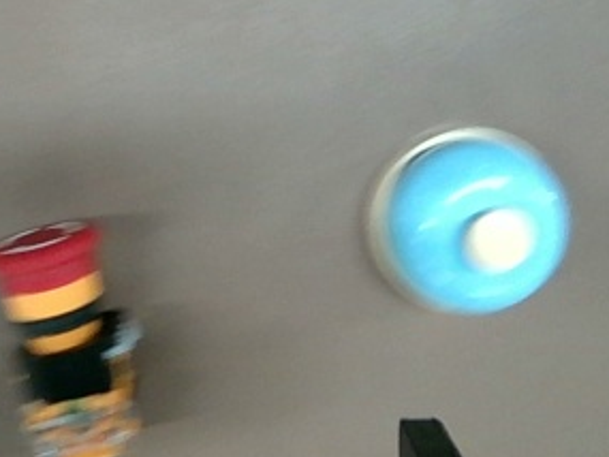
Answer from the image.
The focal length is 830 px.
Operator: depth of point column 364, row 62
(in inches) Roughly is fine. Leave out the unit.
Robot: 12
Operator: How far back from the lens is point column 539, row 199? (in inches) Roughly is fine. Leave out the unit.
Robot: 11
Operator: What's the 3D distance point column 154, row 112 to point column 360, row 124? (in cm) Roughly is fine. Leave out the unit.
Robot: 7
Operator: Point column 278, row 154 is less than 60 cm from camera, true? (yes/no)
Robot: Yes
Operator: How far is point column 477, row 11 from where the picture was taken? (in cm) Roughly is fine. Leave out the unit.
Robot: 30
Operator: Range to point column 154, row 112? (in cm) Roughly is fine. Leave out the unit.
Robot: 29
